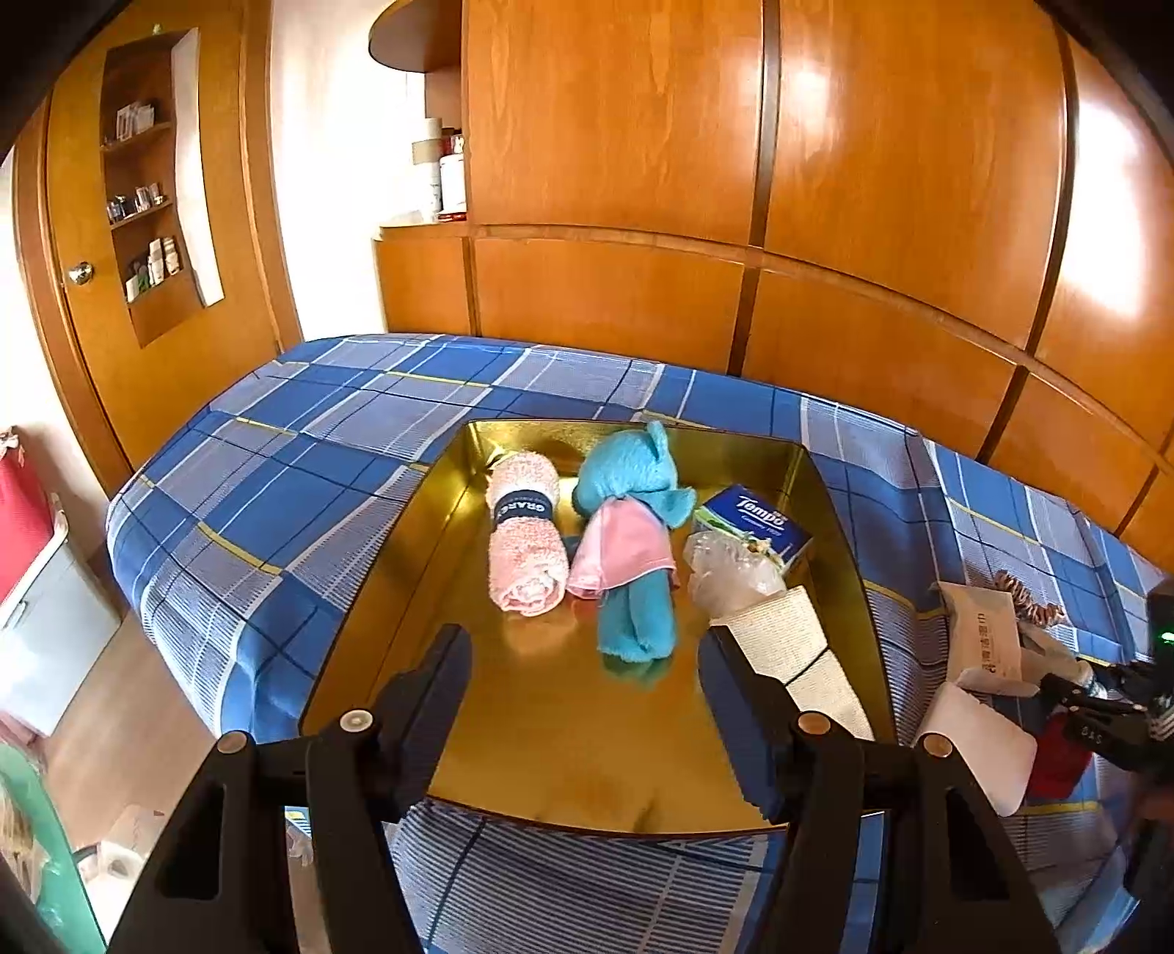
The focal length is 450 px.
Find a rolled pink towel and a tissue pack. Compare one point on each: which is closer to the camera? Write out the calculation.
Rolled pink towel: at (525, 536), depth ≈ 25.8 cm
Tissue pack: at (756, 522), depth ≈ 28.5 cm
Depths: 25.8 < 28.5
Answer: rolled pink towel
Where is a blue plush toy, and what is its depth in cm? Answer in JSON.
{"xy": [632, 536], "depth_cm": 25.4}
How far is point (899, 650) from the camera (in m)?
0.238
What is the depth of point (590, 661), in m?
0.247
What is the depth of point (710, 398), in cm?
46.2
